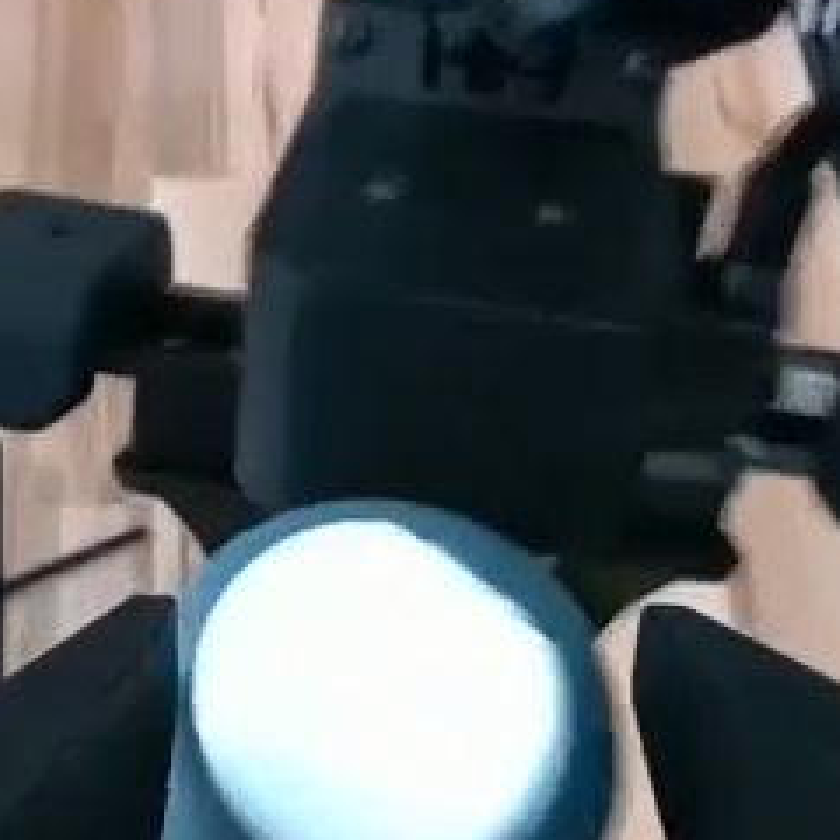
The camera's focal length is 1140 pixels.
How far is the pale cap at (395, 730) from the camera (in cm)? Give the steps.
Physical size ~ 2.8 cm
Edge pixels: (233, 583), (515, 839)
Size in the image = sqrt((515 - 233)**2 + (839 - 583)**2) = 381 px
Distance = focal length * physical size / size in the image = 1140 * 2.8 / 381 = 8.4 cm
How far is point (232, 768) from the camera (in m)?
0.08
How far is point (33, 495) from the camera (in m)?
0.42
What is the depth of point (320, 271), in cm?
12.2
